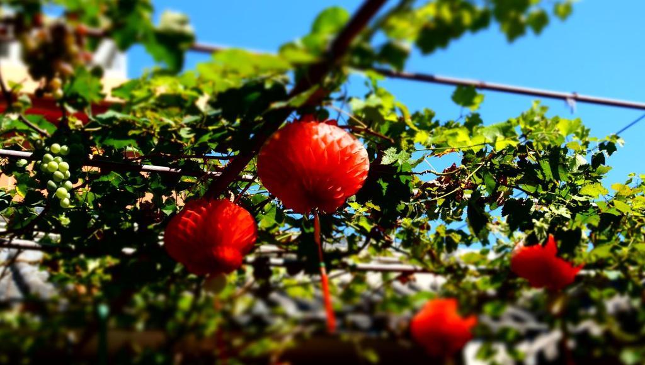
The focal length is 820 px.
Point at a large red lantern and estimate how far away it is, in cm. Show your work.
Pixel: (313, 175)
Edges: (305, 119), (332, 331)
Size in pixels = √((332 − 305)² + (331 − 119)²) = 214 px
Real size ≈ 49.0 cm
Distance from the camera = focal length × real size / size in pixels = 820 × 49.0 / 214 = 187.8 cm
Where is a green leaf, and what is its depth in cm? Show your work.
Pixel: (171, 40)
Edges: (168, 69), (177, 13)
Size in pixels = √((177 − 168)² + (69 − 13)²) = 57 px
Real size ≈ 10.4 cm
Distance from the camera = focal length × real size / size in pixels = 820 × 10.4 / 57 = 149.6 cm
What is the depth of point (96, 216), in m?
2.707
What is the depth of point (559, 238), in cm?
249.2
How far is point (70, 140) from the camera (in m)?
2.280
